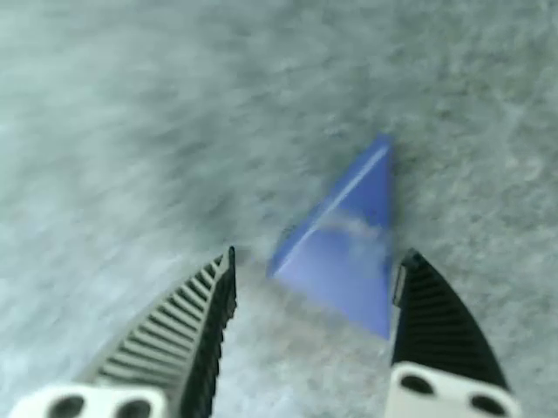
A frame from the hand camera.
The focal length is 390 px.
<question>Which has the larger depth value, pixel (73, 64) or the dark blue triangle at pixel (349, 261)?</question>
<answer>The dark blue triangle at pixel (349, 261).</answer>
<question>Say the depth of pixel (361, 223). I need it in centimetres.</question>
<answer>11.9 centimetres.</answer>
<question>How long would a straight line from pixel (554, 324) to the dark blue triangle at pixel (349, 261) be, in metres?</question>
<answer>0.082 metres.</answer>
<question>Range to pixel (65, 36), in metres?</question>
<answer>0.097 metres.</answer>
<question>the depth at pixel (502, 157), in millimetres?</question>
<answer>113 millimetres.</answer>
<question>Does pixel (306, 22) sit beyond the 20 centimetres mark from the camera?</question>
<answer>No.</answer>
